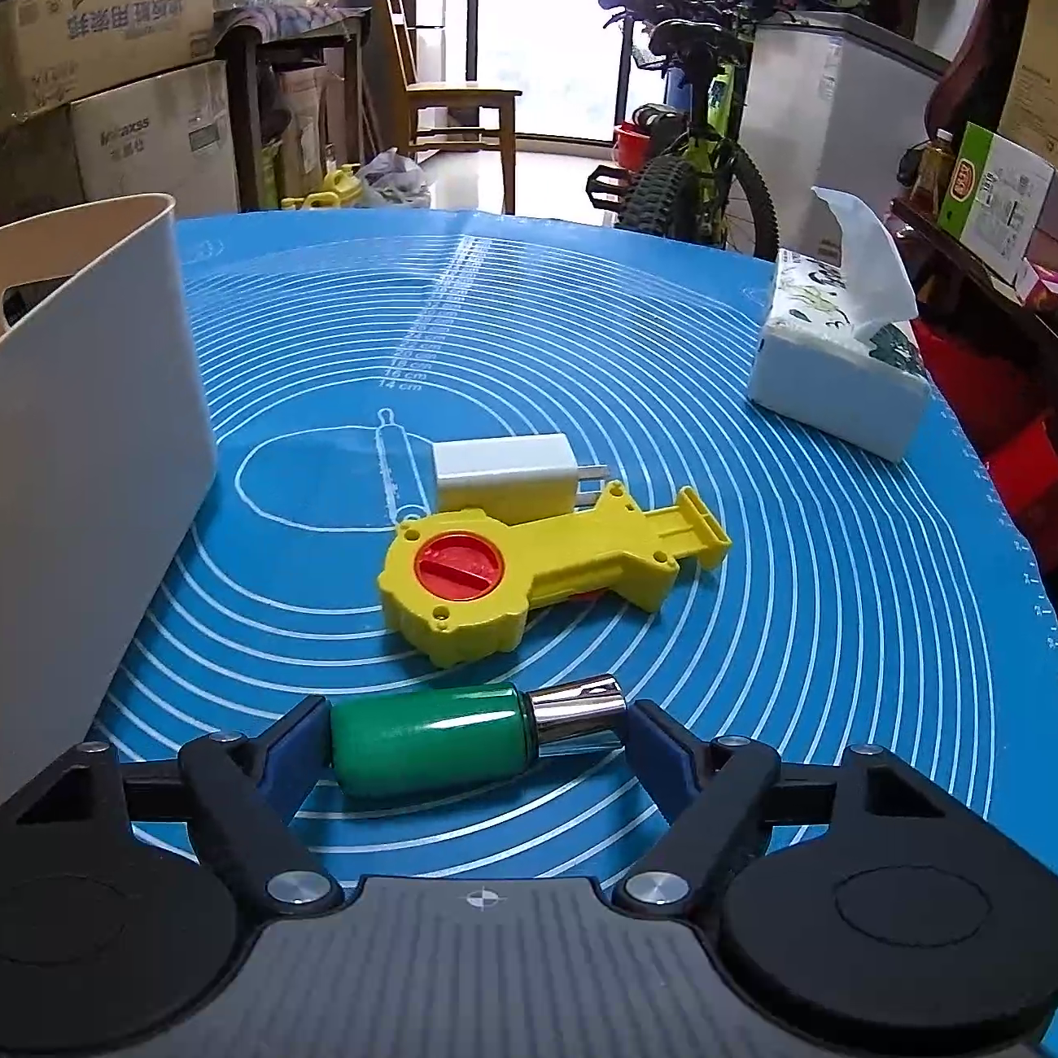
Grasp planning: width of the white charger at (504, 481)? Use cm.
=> Looks like 2.9 cm.
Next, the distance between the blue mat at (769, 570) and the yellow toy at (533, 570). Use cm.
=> They're about 9.8 cm apart.
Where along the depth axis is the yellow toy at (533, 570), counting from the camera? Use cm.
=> It's roughly 17.8 cm from the lens.
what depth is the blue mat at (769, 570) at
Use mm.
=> Close to 210 mm.
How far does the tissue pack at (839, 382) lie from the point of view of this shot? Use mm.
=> About 242 mm from the camera.
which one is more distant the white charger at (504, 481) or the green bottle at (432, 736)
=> It's the white charger.
